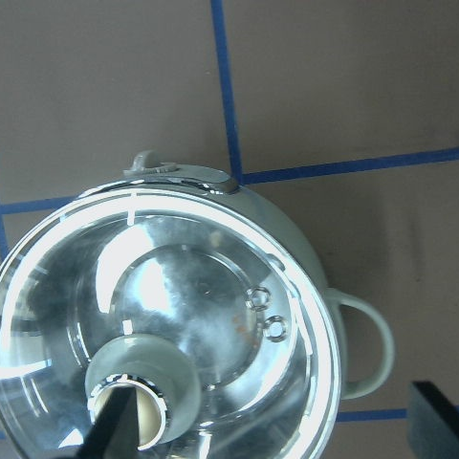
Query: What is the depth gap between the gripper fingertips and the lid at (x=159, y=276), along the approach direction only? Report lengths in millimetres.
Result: 175 mm
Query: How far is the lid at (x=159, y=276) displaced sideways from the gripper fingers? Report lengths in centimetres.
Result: Left 7.1 cm
